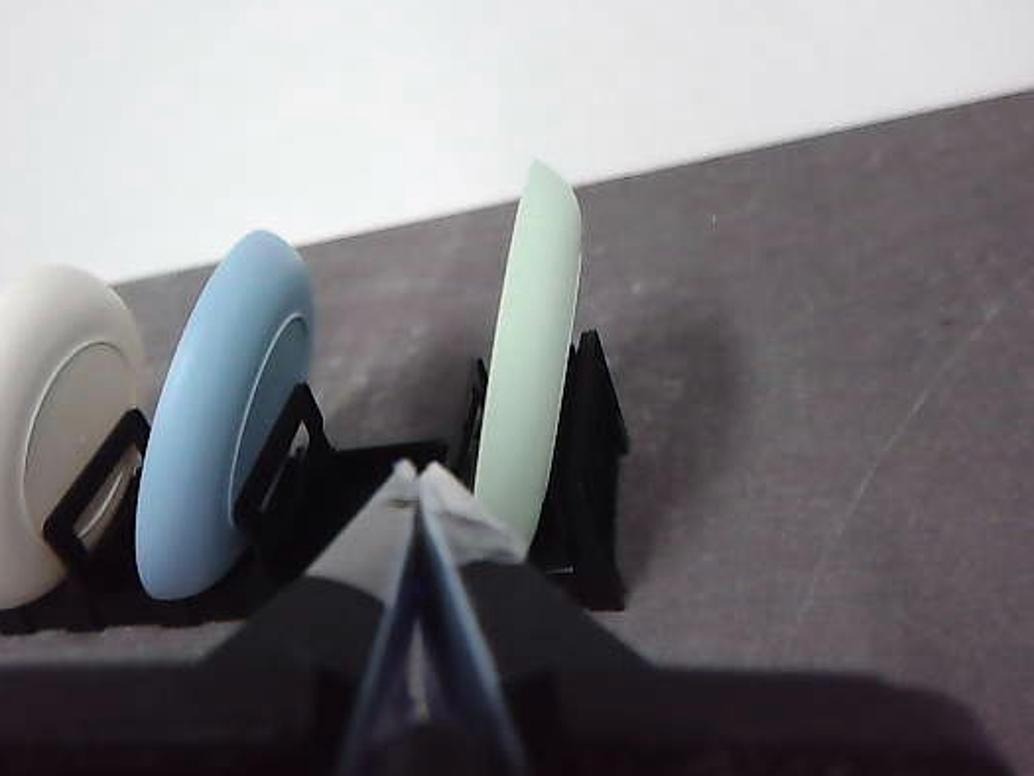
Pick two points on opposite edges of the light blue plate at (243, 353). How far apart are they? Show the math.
Real span: about 18.3 cm
Edges: (155, 595), (286, 242)
Span in pixels = sqrt((286 - 155)^2 + (595 - 242)^2) = 377 px
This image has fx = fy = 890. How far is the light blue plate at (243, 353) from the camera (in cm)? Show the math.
Distance = focal length * real span / span in pixels = 890 * 18.3 / 377 = 43.2 cm
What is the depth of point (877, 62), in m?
0.693
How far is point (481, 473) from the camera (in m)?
0.330
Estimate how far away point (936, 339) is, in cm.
48.2
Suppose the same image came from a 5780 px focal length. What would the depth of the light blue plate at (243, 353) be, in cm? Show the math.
Distance = focal length * real span / span in pixels = 5780 * 18.3 / 377 = 280.6 cm
